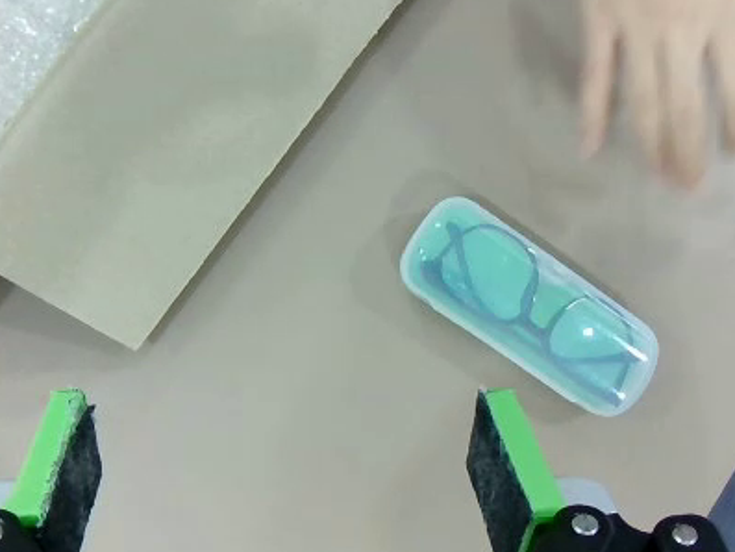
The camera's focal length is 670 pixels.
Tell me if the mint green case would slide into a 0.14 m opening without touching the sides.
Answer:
yes
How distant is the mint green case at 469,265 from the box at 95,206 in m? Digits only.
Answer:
0.197
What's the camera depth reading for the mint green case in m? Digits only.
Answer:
0.355
